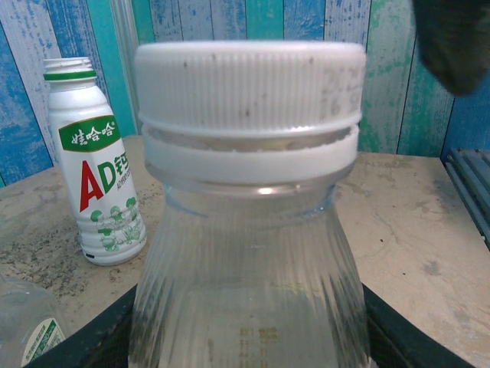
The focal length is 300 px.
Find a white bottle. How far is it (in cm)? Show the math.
Pixel: (90, 153)
Endpoints: (65, 58), (120, 263)
Apparent size = √((120 − 65)² + (263 − 58)²) = 212 px
Actual size ≈ 19.7 cm
Distance = focal length × actual size / apparent size = 300 × 19.7 / 212 = 27.9 cm
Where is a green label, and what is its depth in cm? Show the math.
Pixel: (90, 134)
Endpoints: (86, 119), (93, 151)
Apparent size = √((93 − 86)² + (151 − 119)²) = 33 px
Actual size ≈ 2.8 cm
Distance = focal length × actual size / apparent size = 300 × 2.8 / 33 = 25.5 cm
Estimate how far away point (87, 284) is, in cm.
28.8
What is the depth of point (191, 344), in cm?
6.1
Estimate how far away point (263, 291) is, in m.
0.060
